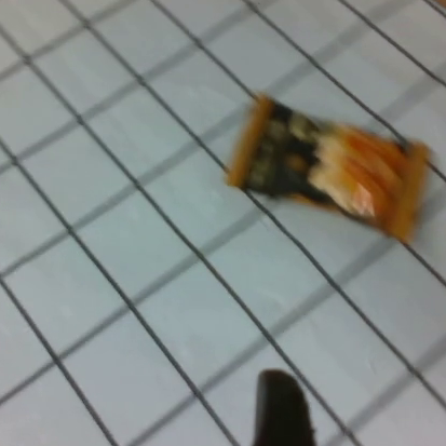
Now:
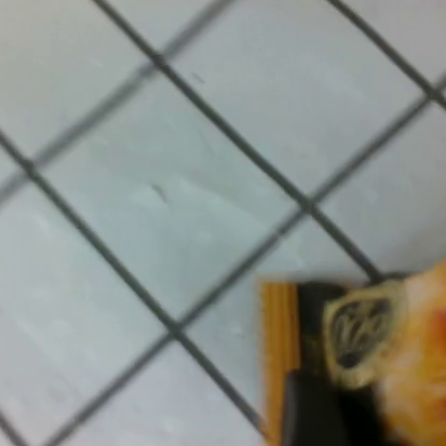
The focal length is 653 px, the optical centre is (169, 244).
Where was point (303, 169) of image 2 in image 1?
[262, 87]
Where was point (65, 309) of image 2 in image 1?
[154, 133]
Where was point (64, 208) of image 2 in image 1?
[156, 95]
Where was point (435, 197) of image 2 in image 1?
[318, 101]
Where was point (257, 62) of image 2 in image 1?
[245, 44]
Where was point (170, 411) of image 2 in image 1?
[197, 175]
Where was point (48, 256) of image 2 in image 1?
[148, 113]
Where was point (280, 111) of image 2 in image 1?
[254, 64]
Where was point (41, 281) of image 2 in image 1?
[144, 122]
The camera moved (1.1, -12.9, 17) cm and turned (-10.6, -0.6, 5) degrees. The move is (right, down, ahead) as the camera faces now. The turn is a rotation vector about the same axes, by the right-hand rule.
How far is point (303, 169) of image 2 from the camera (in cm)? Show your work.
Match in image 1: (262, 87)
Lens distortion: small
Without the rotation = (262, 87) rotated by (10.6, 0.6, -5) degrees = (255, -57)
Shift in y = -57 − 169 = -226 px
Pixels from centre = -57 − 244 = -301 px
Depth = (focal length × move down − pixels from centre × move ahead) / shift = (653 × (-12.9) − (-301) × 17) / (-226) = (-8423.7 − (-5117)) / (-226) = -3306.7 / (-226) = 14.6 cm
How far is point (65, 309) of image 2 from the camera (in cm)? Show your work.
Match in image 1: (154, 133)
Lens distortion: small
Without the rotation = (154, 133) rotated by (10.6, 0.6, -5) degrees = (145, 5)
Shift in y = 5 − 309 = -304 px
Pixels from centre = 5 − 244 = -239 px
Depth = (focal length × move down − pixels from centre × move ahead) / shift = (653 × (-12.9) − (-239) × 17) / (-304) = (-8423.7 − (-4063)) / (-304) = -4360.7 / (-304) = 14.3 cm
